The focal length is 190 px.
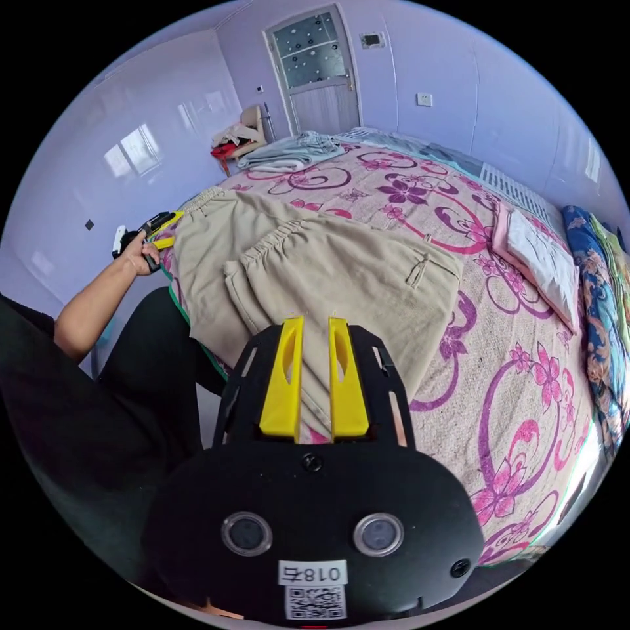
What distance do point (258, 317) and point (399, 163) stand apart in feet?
2.434

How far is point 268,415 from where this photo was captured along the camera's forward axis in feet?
0.208

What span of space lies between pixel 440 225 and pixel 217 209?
1.862 feet

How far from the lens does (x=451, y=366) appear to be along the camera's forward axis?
0.203 meters

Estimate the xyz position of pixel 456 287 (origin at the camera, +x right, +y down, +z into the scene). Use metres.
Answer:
(0.201, -0.046, 0.217)

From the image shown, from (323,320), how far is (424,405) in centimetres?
16.3

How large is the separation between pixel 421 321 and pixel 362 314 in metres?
0.077

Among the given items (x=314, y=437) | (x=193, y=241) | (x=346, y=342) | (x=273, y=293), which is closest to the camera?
(x=346, y=342)

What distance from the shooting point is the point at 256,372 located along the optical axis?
0.080 m

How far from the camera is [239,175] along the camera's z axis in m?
0.609

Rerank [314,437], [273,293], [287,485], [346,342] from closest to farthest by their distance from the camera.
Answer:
[287,485] → [346,342] → [314,437] → [273,293]

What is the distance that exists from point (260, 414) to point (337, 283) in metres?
0.213

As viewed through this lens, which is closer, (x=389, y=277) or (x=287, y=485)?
(x=287, y=485)

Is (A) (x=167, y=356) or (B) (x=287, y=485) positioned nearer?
(B) (x=287, y=485)

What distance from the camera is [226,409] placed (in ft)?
0.210

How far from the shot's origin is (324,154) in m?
0.524

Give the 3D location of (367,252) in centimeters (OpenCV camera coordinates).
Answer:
(7.4, -9.4, 24.5)

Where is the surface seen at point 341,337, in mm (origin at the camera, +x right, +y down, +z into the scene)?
(14, 10, 100)

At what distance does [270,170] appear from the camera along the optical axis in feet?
1.845

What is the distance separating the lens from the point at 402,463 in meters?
0.042

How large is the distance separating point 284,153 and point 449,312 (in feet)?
2.376

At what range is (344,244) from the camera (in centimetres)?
25.6
